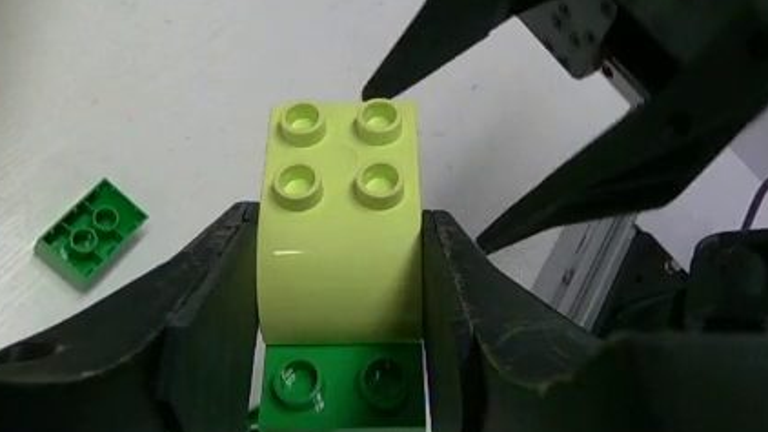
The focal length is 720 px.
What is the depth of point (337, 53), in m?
0.526
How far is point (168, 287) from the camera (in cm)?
9.9
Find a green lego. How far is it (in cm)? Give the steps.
Location: (88, 237)
Edge pixels: (56, 271), (128, 199)
Span in the image = sqrt((128 - 56)^2 + (271 - 199)^2) = 102 px
Actual span: about 5.1 cm
Depth = focal length * actual span / span in the image = 720 * 5.1 / 102 = 36.0 cm
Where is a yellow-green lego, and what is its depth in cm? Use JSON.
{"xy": [339, 250], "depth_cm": 13.5}
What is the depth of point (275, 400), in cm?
13.3
